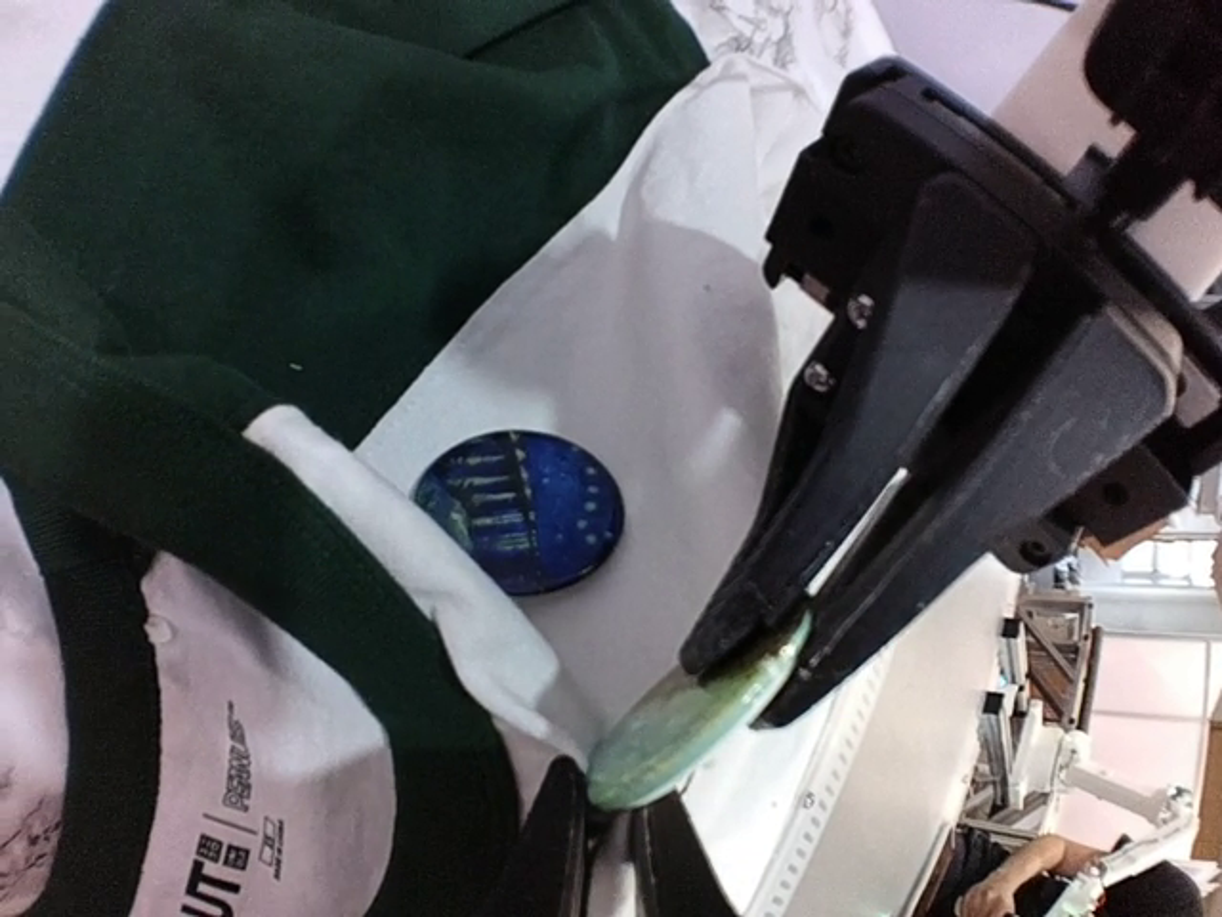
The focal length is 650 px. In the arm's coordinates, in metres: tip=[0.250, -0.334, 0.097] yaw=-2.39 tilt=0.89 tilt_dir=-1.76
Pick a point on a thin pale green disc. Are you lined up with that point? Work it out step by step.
Thin pale green disc: at (680, 721)
Spot straight below the gripper: (380, 670)
Offset right in the image ≈ -0.003 m
Offset up in the image ≈ 0.016 m, after correcting for the viewing angle (in raw pixels, the point is below the landing spot)
Image right, in the arm's axes = (cos(yaw), sin(yaw)) = (cos(-2.39), sin(-2.39)) = (-0.731, -0.683)
Image up, in the arm's axes = (-sin(yaw), cos(yaw)) = (0.683, -0.731)
Move = offset right * image right + offset up * image up = -0.003 * (-0.731, -0.683) + 0.016 * (0.683, -0.731) = (0.013, -0.010) m
New position = tip + move = (0.250, -0.334) + (0.013, -0.010) = (0.263, -0.344) m
Distance to move = sqrt(0.013^2 + (-0.010)^2) = 0.016 m
Lined up (within 0.02 m)? 0.016 < 0.02, so yes
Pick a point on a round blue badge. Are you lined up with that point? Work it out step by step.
Round blue badge: at (482, 497)
Spot straight below the gripper: (380, 670)
Offset right in the image ≈ 0.023 m
Offset up in the image ≈ 0.043 m
Image right, in the arm's axes = (cos(yaw), sin(yaw)) = (cos(-2.39), sin(-2.39)) = (-0.731, -0.683)
Image up, in the arm's axes = (-sin(yaw), cos(yaw)) = (0.683, -0.731)
Move = offset right * image right + offset up * image up = 0.023 * (-0.731, -0.683) + 0.043 * (0.683, -0.731) = (0.013, -0.047) m
New position = tip + move = (0.250, -0.334) + (0.013, -0.047) = (0.263, -0.381) m
Distance to move = sqrt(0.013^2 + (-0.047)^2) = 0.049 m
Lined up (within 0.02 m)? 0.049 >= 0.02, so no
